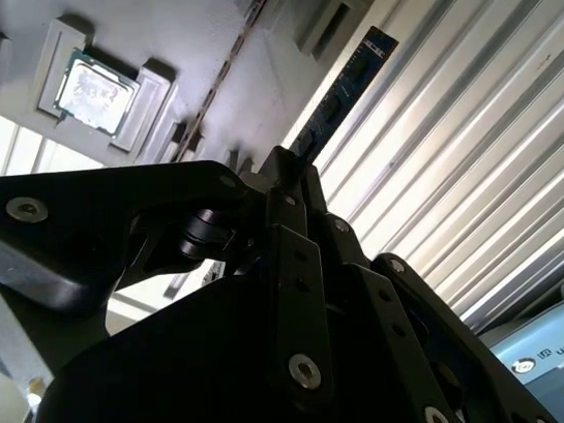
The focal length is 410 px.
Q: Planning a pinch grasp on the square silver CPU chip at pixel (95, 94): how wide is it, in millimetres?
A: 36 mm
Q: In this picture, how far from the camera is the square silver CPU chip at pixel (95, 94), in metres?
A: 0.220 m
